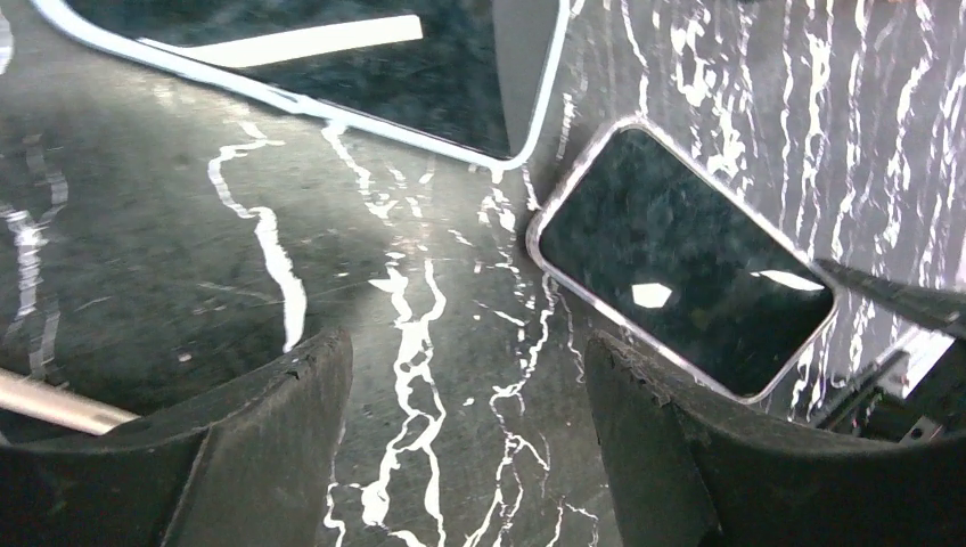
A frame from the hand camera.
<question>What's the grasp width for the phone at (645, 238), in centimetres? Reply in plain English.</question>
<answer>7.5 centimeters, roughly.</answer>
